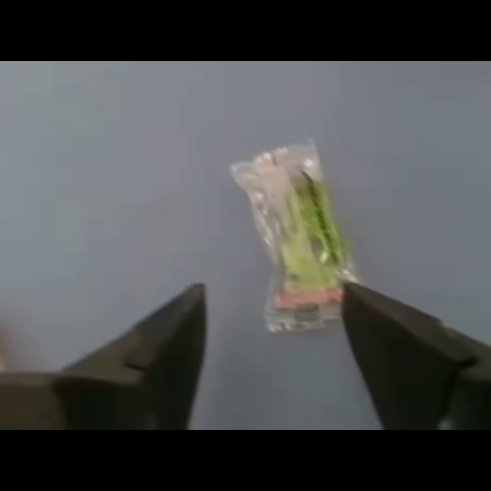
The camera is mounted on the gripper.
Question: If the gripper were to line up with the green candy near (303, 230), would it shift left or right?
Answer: right

